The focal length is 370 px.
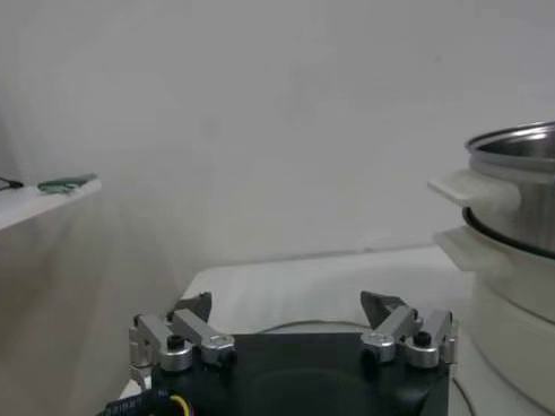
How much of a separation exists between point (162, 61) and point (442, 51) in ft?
1.516

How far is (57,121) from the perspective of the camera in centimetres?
67.0

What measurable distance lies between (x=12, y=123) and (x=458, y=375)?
2.652 ft

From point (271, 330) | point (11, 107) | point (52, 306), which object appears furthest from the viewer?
point (52, 306)

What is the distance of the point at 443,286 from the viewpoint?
0.538 metres

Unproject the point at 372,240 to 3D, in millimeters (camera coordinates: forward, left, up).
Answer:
(685, -174, -59)

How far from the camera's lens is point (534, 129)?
0.433 metres

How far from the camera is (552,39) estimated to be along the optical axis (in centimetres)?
58.0

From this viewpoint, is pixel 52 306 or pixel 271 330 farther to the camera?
pixel 52 306

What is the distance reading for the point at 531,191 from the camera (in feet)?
0.895

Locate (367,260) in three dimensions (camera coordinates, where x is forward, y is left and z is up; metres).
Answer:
(0.651, -0.158, -0.092)

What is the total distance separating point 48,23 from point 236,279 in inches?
21.70

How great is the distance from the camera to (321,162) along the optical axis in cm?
65.6

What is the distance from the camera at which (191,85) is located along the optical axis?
2.092 ft

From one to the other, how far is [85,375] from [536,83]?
1.035m

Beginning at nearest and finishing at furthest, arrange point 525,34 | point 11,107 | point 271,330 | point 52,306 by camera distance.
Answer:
point 271,330
point 525,34
point 11,107
point 52,306

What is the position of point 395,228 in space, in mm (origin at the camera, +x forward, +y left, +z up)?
(678, -213, -38)

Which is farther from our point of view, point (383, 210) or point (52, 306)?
point (52, 306)

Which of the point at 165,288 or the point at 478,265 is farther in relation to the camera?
the point at 165,288

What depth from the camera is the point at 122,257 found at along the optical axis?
72.6 centimetres

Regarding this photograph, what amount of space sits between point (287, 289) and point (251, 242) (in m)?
0.146

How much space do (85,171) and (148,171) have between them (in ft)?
0.409

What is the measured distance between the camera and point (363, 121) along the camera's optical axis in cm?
63.4
